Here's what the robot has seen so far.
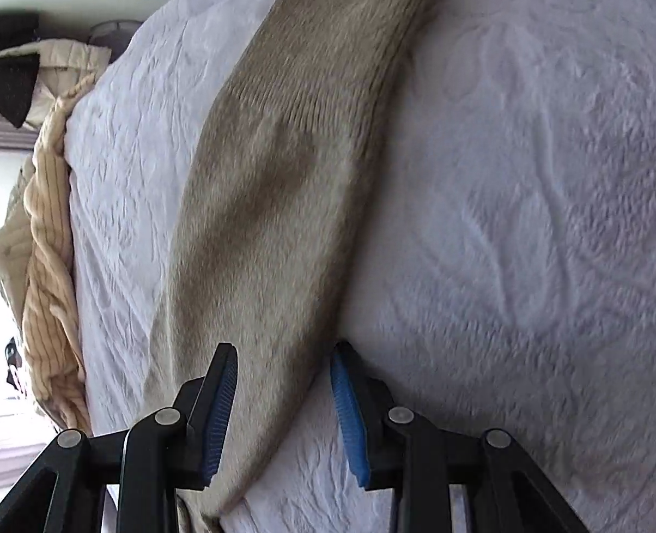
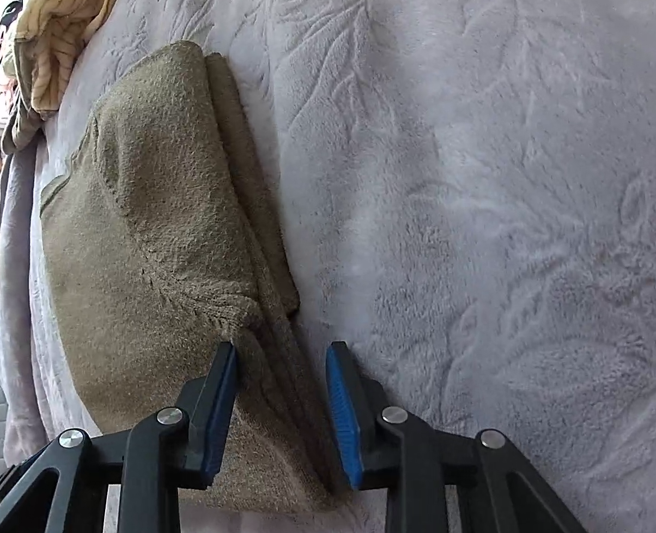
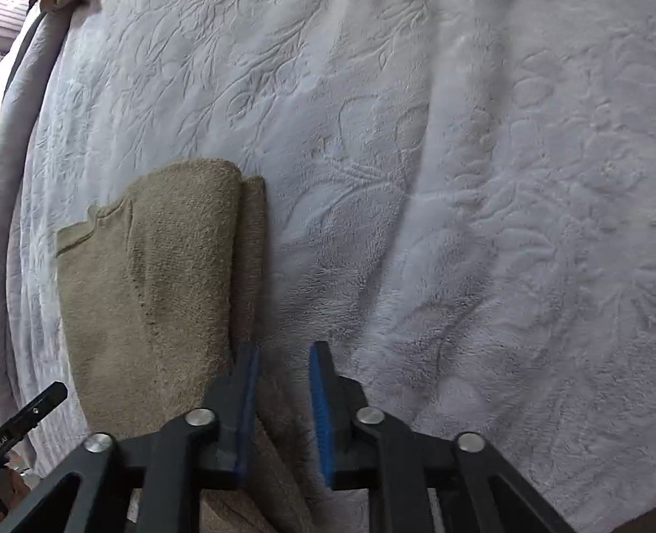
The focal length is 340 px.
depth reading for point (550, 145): 126 mm
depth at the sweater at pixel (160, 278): 161 mm
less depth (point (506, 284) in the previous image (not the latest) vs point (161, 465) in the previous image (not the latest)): point (161, 465) in the previous image (not the latest)
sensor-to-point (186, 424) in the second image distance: 73 mm
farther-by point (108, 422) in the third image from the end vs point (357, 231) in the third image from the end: 273 mm
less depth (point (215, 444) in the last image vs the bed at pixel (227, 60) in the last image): point (215, 444) in the last image
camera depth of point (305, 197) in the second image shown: 127 mm
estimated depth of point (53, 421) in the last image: 373 mm
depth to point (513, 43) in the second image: 75 mm
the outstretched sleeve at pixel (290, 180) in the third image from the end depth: 117 mm
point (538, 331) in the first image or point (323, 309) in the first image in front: point (538, 331) in the first image
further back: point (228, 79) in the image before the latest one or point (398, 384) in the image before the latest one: point (228, 79) in the image before the latest one
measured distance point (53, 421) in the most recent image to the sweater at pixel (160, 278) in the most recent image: 493 mm
